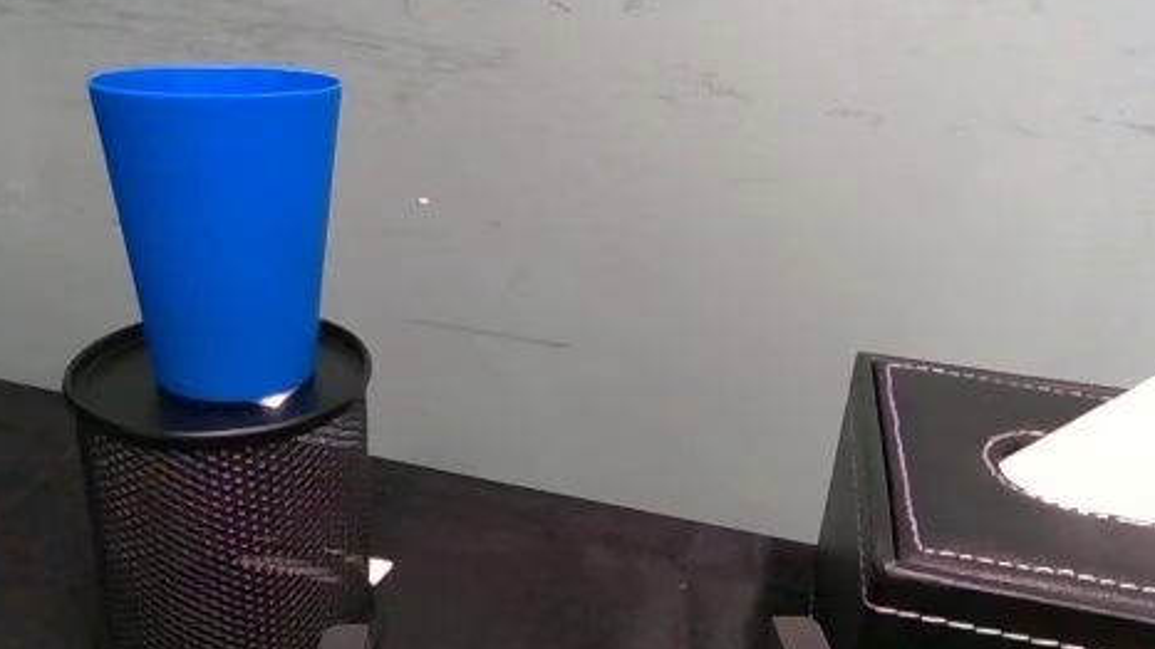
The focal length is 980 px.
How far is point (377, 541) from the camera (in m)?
0.369
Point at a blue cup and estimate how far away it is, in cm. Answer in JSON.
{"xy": [221, 263], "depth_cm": 23.8}
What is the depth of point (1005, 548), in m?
0.213
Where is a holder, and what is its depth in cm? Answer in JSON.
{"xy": [224, 523], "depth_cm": 24.9}
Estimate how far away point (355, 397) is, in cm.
26.6
